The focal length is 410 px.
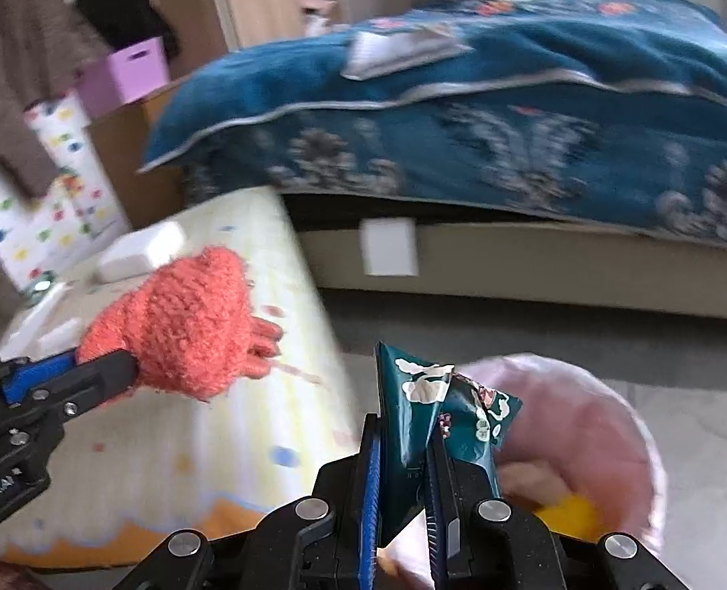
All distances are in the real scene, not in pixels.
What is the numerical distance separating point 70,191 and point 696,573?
2165 mm

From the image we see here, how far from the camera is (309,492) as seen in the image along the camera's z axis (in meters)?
0.220

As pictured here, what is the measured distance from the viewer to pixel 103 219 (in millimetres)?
1547

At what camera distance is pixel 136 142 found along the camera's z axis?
135.3 centimetres

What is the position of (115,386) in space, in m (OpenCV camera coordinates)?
(-0.098, 0.033, 0.138)

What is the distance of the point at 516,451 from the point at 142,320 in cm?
45.4

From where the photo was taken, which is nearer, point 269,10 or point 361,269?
point 361,269

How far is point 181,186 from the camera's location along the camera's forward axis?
1436mm

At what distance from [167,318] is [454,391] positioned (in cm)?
11.0

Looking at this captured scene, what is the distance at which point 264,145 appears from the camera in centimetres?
61.7

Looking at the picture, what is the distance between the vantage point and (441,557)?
0.064 metres

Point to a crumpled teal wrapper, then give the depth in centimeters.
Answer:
(436, 410), 10.8 centimeters

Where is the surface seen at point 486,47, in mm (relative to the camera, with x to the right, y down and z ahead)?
(142, -309, 428)

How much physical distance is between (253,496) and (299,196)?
0.547 metres

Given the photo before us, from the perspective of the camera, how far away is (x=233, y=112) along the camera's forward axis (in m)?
0.535

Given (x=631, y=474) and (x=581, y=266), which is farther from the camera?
(x=581, y=266)

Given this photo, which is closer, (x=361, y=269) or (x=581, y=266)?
(x=581, y=266)

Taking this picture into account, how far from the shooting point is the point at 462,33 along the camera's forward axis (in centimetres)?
45.6
